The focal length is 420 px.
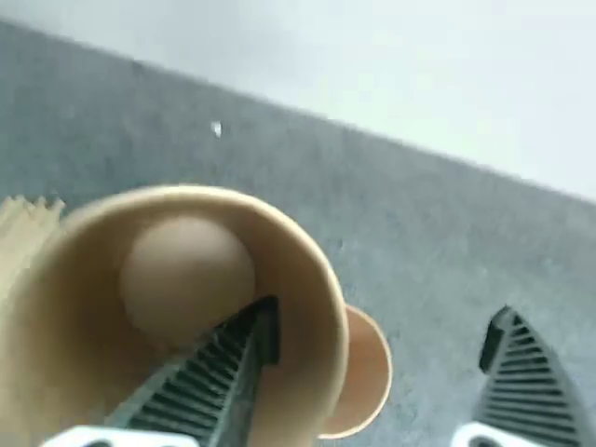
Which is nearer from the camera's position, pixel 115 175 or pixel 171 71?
pixel 115 175

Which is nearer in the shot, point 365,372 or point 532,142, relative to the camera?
point 365,372

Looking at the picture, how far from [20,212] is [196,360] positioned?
29.6cm

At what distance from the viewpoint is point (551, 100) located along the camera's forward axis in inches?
13.12

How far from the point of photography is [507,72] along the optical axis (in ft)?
1.05

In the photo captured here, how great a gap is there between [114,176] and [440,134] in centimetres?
29.2

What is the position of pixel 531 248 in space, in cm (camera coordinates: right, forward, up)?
(20.6, 39.0, -2.2)

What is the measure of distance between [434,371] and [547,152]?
22.2 cm

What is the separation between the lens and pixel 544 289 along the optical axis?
37.5 cm

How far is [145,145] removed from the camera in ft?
1.20

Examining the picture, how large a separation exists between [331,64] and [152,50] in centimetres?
16.8

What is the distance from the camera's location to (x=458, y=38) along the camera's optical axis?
307 millimetres

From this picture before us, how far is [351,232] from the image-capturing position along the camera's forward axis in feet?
1.20

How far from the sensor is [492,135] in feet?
1.25

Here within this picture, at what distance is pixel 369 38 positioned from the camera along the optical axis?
323mm

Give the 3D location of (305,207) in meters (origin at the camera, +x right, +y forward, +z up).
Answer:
(-0.002, 0.368, 0.015)

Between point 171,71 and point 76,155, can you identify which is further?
point 171,71
